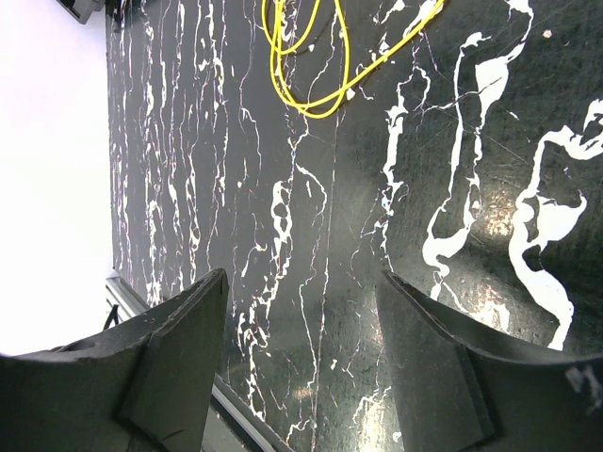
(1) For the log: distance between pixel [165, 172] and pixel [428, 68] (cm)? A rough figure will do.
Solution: My estimate is 36 centimetres.
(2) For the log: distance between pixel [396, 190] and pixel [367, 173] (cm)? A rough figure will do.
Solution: My estimate is 2 centimetres.
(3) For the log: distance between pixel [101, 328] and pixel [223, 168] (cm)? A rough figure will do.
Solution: My estimate is 64 centimetres.
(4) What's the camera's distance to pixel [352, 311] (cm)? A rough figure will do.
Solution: Somewhere near 22 centimetres.
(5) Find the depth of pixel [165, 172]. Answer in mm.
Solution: The depth is 451 millimetres.
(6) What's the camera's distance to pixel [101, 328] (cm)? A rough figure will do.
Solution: Depth: 79 centimetres.
